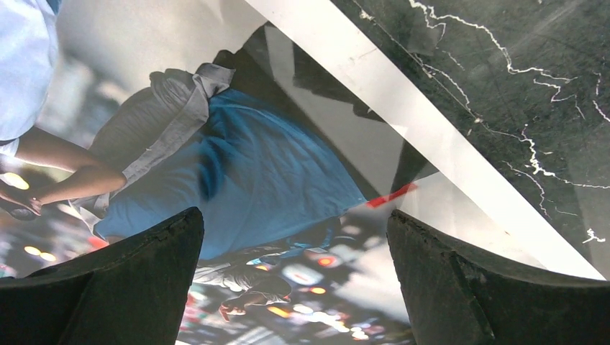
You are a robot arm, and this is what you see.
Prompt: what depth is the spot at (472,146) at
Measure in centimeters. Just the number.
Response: 11.8

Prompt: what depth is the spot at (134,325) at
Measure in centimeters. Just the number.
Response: 8.7

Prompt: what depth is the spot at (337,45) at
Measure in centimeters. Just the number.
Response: 9.8

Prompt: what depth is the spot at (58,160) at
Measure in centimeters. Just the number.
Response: 13.8

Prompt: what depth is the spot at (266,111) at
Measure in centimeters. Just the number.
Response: 11.8

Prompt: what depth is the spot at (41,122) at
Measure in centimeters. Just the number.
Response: 12.4

